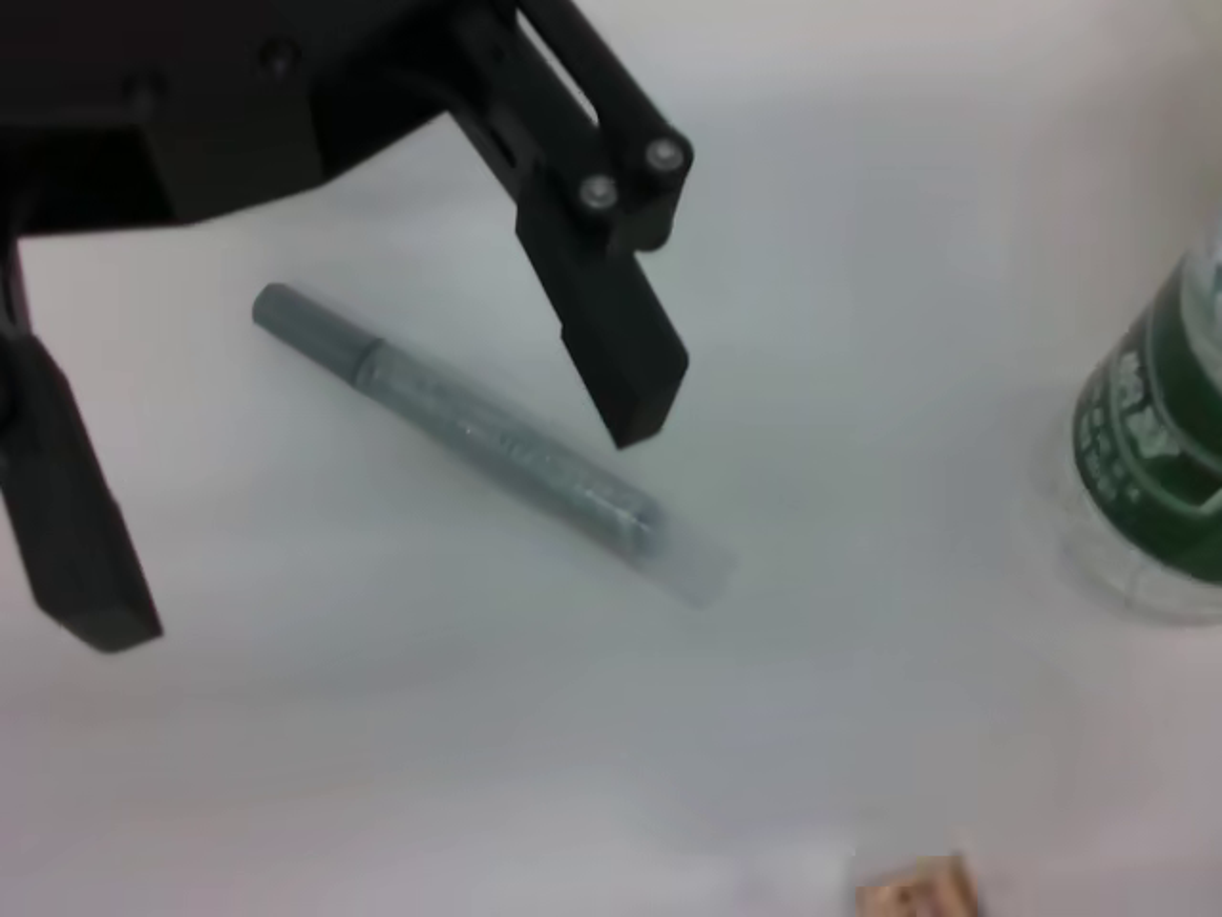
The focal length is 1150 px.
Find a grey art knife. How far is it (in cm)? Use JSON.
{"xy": [480, 440], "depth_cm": 26.3}
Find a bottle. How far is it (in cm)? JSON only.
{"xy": [1156, 461], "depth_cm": 21.3}
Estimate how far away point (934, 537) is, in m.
0.264
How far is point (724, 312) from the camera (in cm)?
28.9
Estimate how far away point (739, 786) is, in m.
0.240
